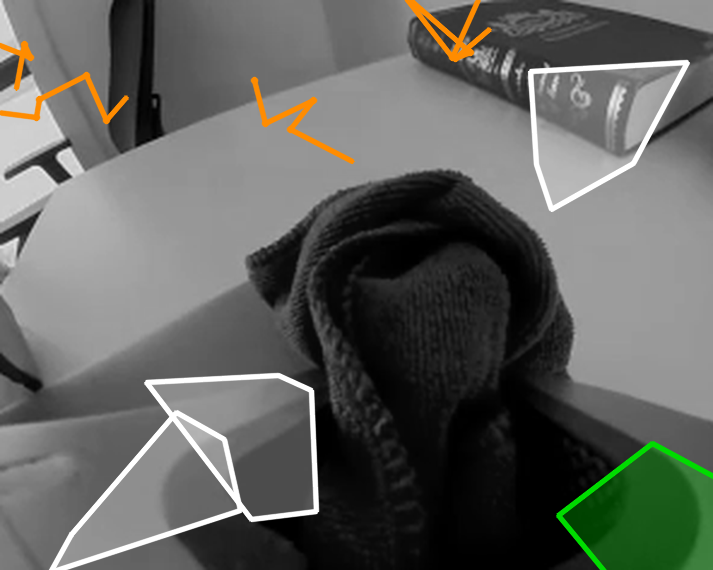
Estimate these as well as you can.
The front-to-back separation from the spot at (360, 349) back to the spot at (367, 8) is 28.3 inches.
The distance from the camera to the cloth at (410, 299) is 3.3 inches.
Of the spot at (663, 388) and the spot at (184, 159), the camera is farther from the spot at (184, 159).
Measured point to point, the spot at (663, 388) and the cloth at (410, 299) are 4.2 inches apart.
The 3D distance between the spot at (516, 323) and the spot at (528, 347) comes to 0.3 inches.
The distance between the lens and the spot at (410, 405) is 3.2 inches.
